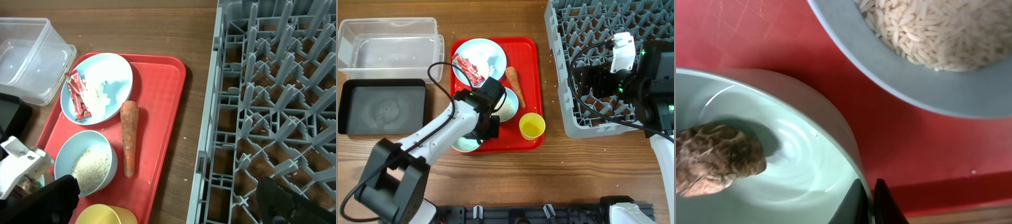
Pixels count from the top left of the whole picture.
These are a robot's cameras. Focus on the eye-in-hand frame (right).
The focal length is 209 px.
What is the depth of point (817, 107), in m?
0.085
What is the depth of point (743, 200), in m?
0.124
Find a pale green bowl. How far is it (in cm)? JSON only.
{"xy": [782, 159], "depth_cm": 11.6}
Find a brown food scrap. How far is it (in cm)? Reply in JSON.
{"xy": [710, 156], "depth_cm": 8.4}
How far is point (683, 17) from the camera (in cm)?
9.1
